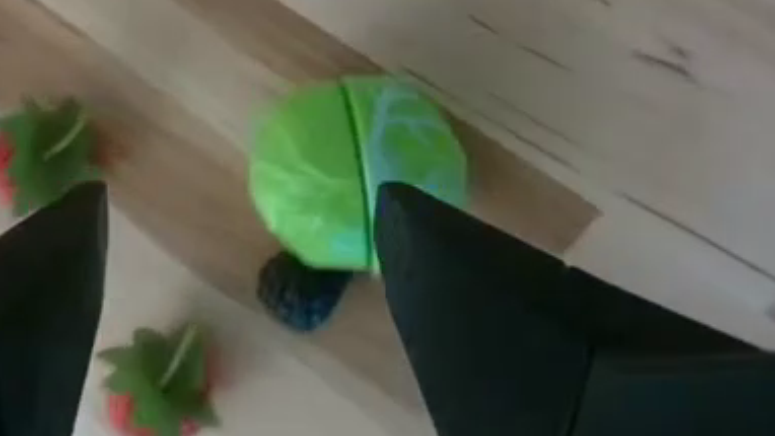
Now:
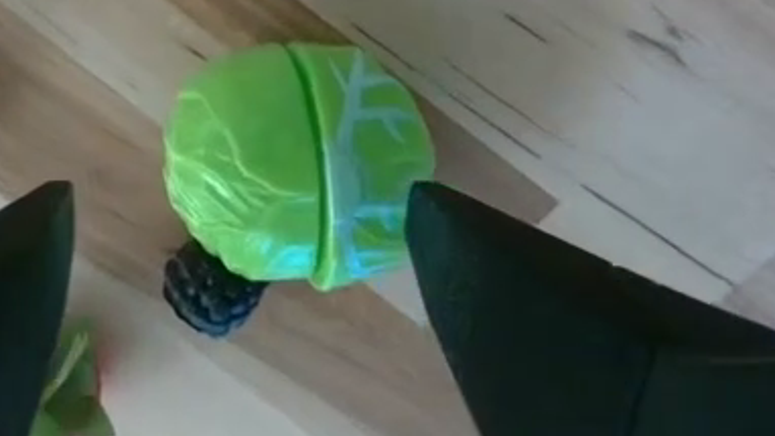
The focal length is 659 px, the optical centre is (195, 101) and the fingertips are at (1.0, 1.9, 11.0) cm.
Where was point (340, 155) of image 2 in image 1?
[375, 151]
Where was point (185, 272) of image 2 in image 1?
[274, 276]
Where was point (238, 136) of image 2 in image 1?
[297, 140]
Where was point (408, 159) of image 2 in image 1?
[435, 158]
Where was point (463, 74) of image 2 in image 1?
[498, 98]
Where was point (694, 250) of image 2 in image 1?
[745, 253]
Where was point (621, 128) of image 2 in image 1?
[643, 138]
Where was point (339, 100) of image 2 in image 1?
[372, 111]
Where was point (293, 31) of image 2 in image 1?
[348, 71]
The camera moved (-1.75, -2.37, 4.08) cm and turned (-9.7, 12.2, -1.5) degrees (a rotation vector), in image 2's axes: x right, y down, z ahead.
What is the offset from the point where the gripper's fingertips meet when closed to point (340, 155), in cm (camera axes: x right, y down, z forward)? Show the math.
In image 1: (375, 151)
Lens distortion: small
Corrected for the turn = (375, 151) rotated by (9.7, -12.2, 1.5) degrees = (230, 42)
Parallax in y = 42 − 155 = -113 px
Pixels from centre = 42 − 101 = -59 px
Depth = (focal length × move down − pixels from centre × move ahead) / parallax = (659 × (-2.37) − (-59) × 4.08) / (-113) = (-1561.83 − (-240.72)) / (-113) = -1321.11 / (-113) = 11.7 cm
Right of the camera = (x − centre x) × depth / focal length = (340 − 195) × 11.7 / 659 = 2.6 cm
Down from the camera = (y − centre y) × depth / focal length = (155 − 101) × 11.7 / 659 = 1.0 cm
Offset = (right, down, depth) − fingertips = (2.6, 1.0, 11.7) − (1.0, 1.9, 11.0) = (1.6, -0.9, 0.7) cm
Between the fingers? maybe
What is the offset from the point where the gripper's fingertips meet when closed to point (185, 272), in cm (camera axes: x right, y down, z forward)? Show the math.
In image 1: (274, 276)
Lens distortion: small
Corrected for the turn = (274, 276) rotated by (9.7, -12.2, 1.5) degrees = (130, 160)
Parallax in y = 160 − 272 = -112 px
Pixels from centre = 160 − 101 = 59 px
Depth = (focal length × move down − pixels from centre × move ahead) / parallax = (659 × (-2.37) − 59 × 4.08) / (-112) = (-1561.83 − 240.72) / (-112) = -1802.55 / (-112) = 16.1 cm
Right of the camera = (x − centre x) × depth / focal length = (185 − 195) × 16.1 / 659 = -0.2 cm
Down from the camera = (y − centre y) × depth / focal length = (272 − 101) × 16.1 / 659 = 4.2 cm
Offset = (right, down, depth) − fingertips = (-0.2, 4.2, 16.1) − (1.0, 1.9, 11.0) = (-1.2, 2.3, 5.1) cm
Between the fingers? no
